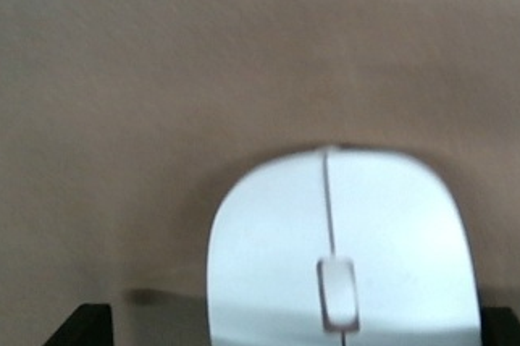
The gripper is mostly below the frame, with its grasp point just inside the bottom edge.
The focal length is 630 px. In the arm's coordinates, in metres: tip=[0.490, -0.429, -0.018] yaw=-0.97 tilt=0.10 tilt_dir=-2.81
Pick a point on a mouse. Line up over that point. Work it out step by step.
Mouse: at (344, 327)
Where the gripper would land: (296, 344)
Offset right in the picture ~ 0.013 m
Offset up in the picture ~ 0.025 m
Picture right, in the arm's axes = (cos(yaw), sin(yaw)) = (cos(-0.97), sin(-0.97)) = (0.565, -0.825)
Picture up, in the arm's axes = (-sin(yaw), cos(yaw)) = (0.825, 0.565)
Move = offset right * picture right + offset up * picture up = 0.013 * (0.565, -0.825) + 0.025 * (0.825, 0.565) = (0.028, 0.003) m
Goal = tip + move = (0.490, -0.429) + (0.028, 0.003) = (0.518, -0.426) m
Distance to move = sqrt(0.028**2 + 0.003**2) = 0.028 m
Lined up before moving (within 0.02 m)? 0.028 >= 0.02, so no
